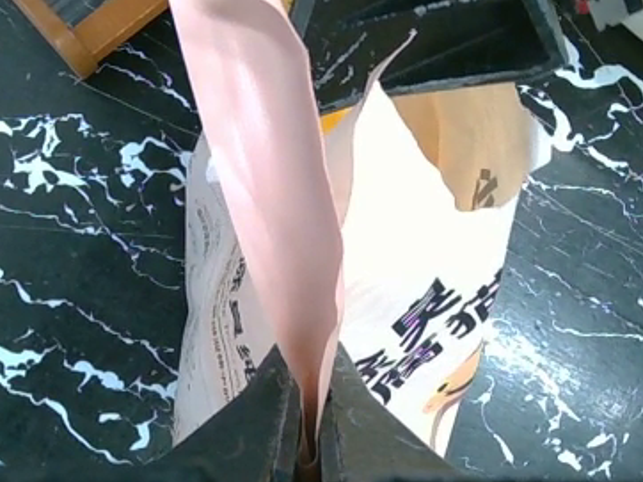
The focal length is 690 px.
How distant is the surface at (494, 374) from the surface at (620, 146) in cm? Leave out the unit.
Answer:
15.5
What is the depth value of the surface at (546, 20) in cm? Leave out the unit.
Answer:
14.9
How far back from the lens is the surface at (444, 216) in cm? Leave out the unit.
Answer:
18.6
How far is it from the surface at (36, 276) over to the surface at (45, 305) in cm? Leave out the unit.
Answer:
1.6
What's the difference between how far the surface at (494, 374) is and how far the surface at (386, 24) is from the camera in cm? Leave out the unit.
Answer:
22.3
